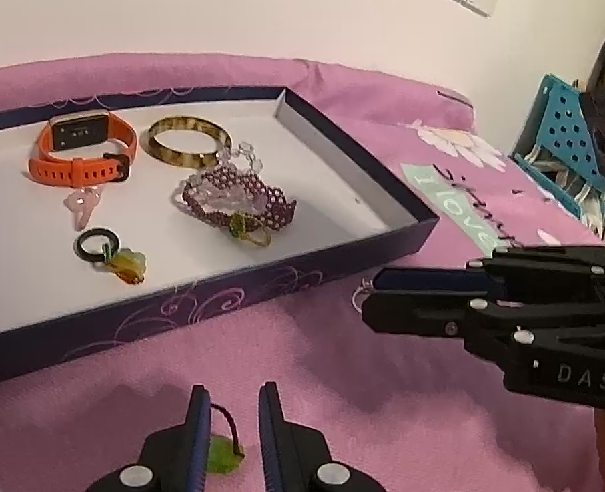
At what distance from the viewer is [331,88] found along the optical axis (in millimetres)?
447

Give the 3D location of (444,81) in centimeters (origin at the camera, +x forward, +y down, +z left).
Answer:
(58.9, -26.2, -23.1)

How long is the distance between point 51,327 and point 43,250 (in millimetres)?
71

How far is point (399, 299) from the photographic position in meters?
0.161

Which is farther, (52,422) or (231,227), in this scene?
(231,227)

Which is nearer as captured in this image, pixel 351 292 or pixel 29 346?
pixel 29 346

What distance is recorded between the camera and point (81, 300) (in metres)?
0.163

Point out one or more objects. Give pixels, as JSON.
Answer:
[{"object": "green-stone ring", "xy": [225, 452]}]

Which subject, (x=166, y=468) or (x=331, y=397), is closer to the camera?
(x=166, y=468)

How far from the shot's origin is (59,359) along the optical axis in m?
0.136

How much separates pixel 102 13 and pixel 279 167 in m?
0.204

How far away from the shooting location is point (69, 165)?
20.4 cm

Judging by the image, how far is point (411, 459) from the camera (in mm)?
158

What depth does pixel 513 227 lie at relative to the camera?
0.370 meters

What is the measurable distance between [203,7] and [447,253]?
29.8 centimetres

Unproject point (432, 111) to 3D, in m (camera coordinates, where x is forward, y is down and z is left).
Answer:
(0.573, -0.201, -0.199)

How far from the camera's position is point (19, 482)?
0.098 meters
